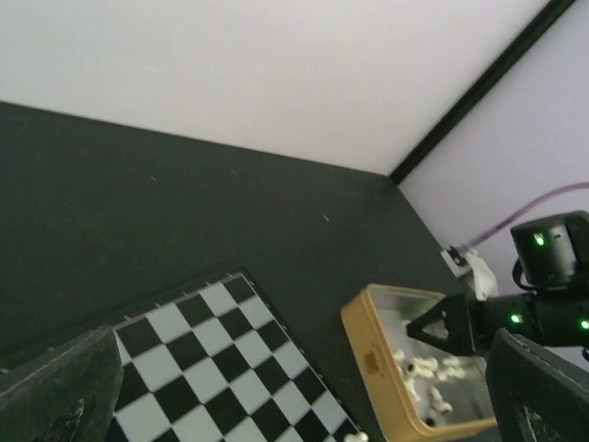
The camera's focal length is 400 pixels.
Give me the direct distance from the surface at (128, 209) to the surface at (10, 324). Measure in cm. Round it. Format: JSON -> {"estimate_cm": 17}
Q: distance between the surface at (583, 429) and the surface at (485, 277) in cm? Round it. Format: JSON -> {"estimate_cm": 42}
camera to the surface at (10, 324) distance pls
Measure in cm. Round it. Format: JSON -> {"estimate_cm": 32}
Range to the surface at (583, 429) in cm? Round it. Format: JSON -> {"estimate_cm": 6}
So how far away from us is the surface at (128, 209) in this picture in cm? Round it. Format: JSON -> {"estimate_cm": 46}
